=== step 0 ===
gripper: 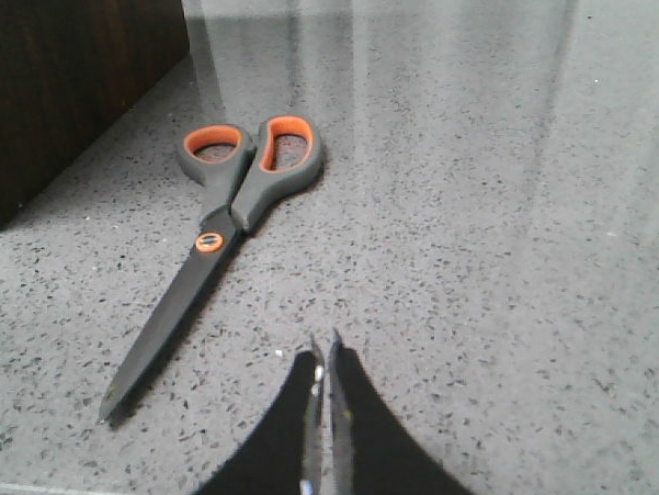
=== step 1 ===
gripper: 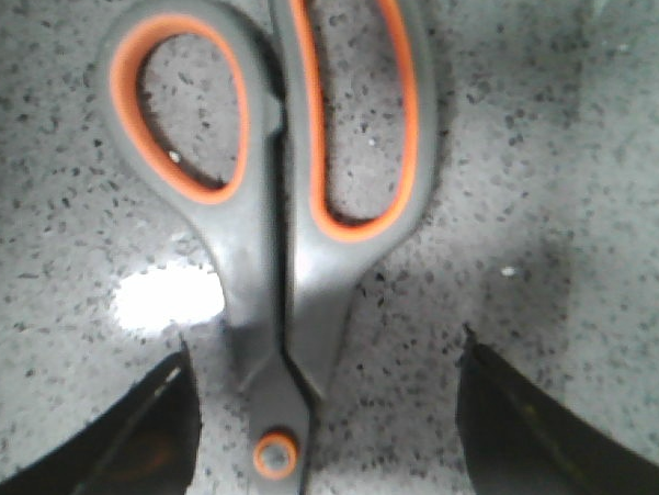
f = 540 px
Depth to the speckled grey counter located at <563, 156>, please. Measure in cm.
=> 13.3
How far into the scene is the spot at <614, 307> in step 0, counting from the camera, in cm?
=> 20.0
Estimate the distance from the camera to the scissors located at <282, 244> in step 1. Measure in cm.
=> 13.2
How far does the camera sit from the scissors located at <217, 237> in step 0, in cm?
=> 22.4
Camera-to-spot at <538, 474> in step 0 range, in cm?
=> 15.0
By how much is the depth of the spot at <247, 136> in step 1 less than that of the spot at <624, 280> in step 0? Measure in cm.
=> 8.6
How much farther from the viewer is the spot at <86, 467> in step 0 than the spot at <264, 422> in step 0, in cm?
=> 7.0
